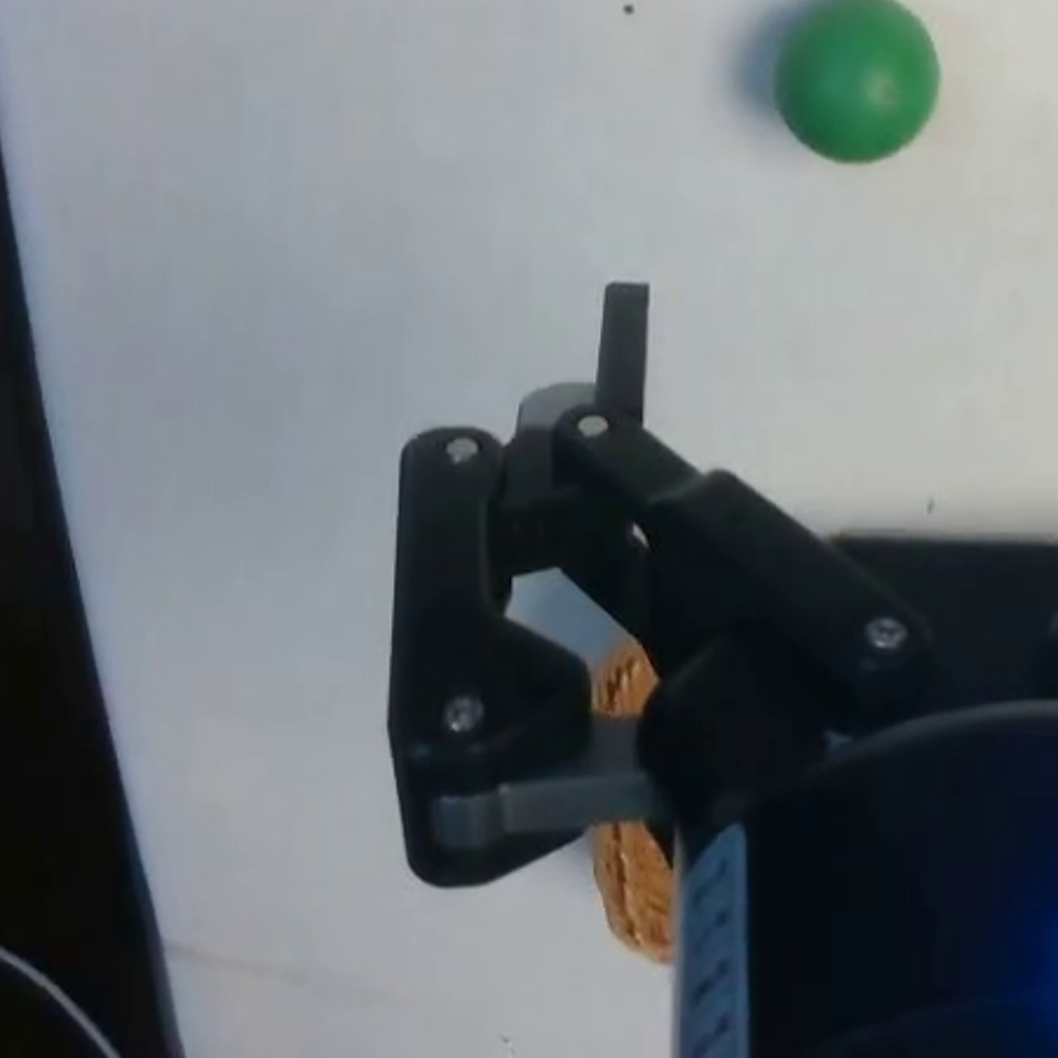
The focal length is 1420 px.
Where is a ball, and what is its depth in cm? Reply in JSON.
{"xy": [857, 78], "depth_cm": 36.4}
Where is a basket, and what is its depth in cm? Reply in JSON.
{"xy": [634, 880], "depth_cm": 54.2}
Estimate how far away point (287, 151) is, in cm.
41.2
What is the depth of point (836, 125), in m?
0.37
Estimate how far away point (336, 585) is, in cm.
51.4
